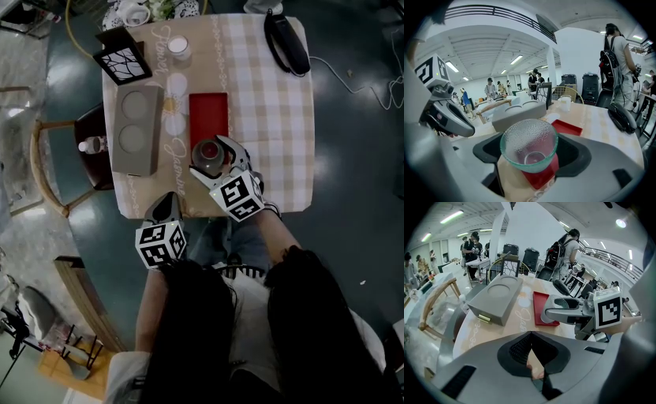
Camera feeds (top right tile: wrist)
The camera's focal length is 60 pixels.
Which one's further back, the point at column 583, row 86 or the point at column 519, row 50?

The point at column 519, row 50.

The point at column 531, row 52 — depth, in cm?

250 centimeters.

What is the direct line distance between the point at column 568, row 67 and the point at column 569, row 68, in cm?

3 centimeters.

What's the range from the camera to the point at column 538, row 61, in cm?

353 centimeters.

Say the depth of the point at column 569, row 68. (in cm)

213 centimeters.

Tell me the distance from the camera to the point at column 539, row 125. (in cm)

10 centimeters.

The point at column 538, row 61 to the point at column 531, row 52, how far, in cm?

115 centimeters.

